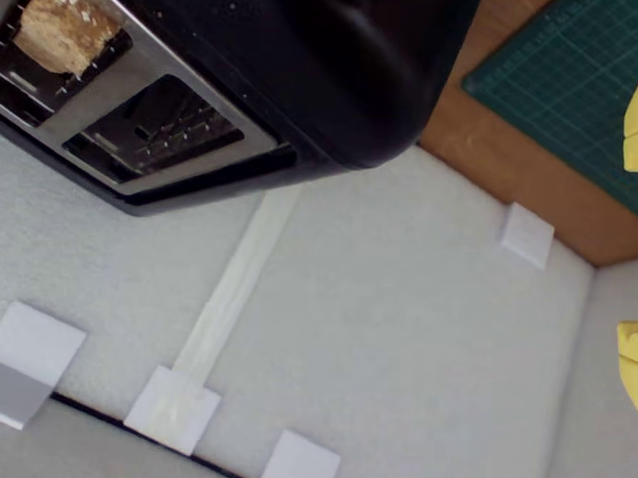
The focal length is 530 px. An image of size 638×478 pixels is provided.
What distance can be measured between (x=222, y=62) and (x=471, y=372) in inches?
20.59

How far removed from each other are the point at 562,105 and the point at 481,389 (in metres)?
0.345

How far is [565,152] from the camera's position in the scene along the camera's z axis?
617 mm

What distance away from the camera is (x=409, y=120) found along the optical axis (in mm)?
283

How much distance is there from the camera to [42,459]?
0.446 metres

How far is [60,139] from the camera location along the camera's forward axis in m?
0.422

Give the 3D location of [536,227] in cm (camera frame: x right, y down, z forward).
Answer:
(29.9, -1.6, 73.5)

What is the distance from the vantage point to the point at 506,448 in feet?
2.142

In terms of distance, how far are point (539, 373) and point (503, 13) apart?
1.456 ft

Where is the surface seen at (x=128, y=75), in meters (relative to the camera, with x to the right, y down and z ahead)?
(-0.107, -0.092, 0.311)

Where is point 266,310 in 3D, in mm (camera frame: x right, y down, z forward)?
(-58, 79, 595)

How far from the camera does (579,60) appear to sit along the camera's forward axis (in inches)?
20.19

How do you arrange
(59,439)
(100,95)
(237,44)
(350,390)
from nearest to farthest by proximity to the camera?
(237,44) < (100,95) < (59,439) < (350,390)

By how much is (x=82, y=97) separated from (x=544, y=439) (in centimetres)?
64.1

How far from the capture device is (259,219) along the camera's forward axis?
24.20 inches

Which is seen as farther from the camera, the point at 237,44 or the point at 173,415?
the point at 173,415

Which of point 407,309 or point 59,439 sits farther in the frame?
point 407,309

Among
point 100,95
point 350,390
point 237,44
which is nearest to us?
point 237,44

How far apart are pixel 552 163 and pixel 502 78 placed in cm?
13.9

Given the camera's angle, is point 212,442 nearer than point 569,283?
Yes

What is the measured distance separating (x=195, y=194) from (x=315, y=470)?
33.1 centimetres

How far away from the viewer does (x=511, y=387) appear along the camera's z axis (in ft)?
2.207

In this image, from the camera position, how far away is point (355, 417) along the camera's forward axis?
59.9 cm
